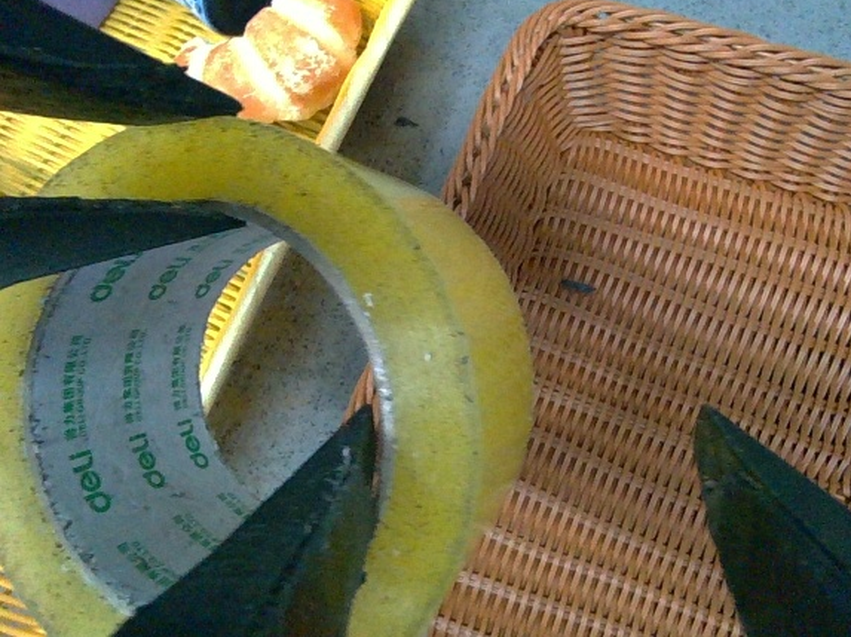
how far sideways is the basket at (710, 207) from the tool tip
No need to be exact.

Right 11 cm.

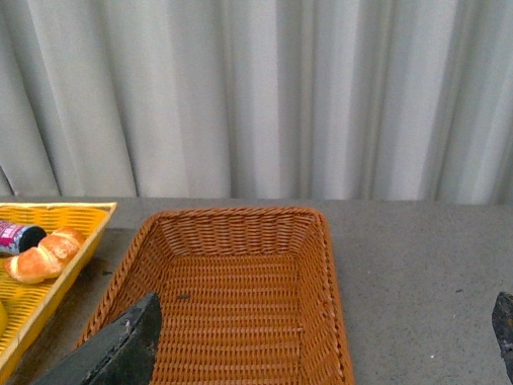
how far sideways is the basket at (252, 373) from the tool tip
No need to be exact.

Left 4 cm.

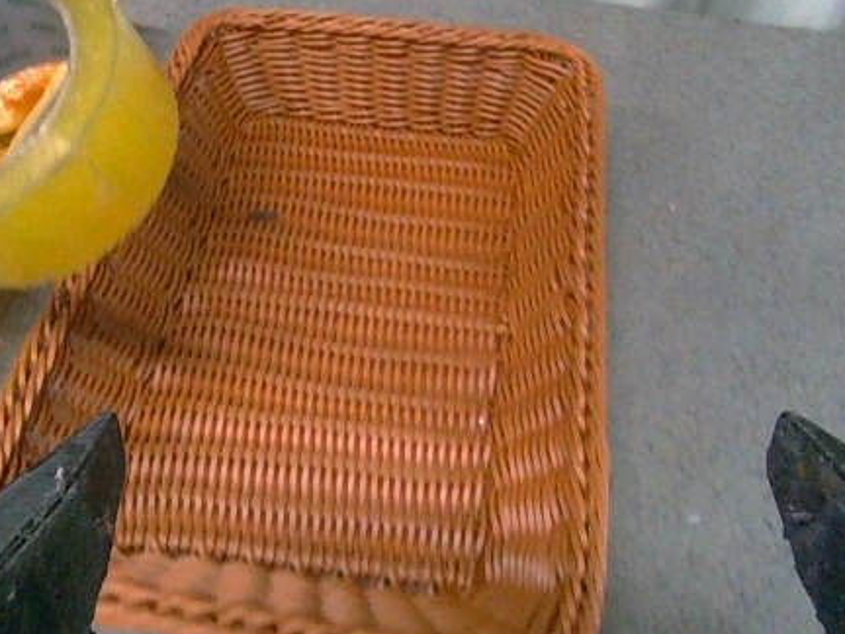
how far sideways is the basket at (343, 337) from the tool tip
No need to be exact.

Left 2 cm.

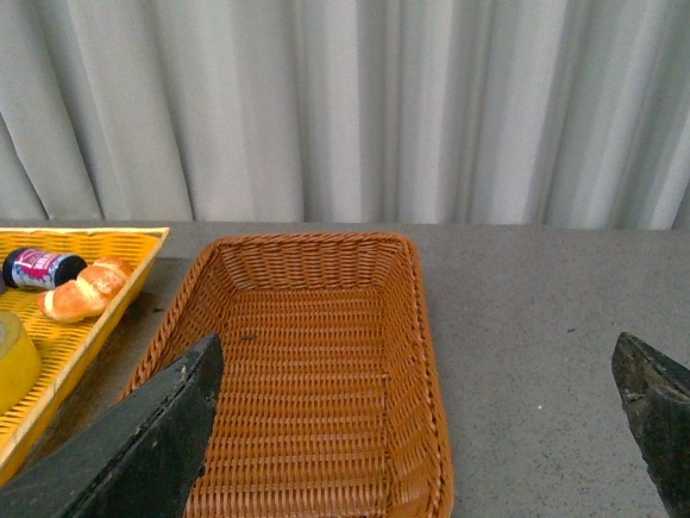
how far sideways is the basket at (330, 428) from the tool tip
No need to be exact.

Left 4 cm.

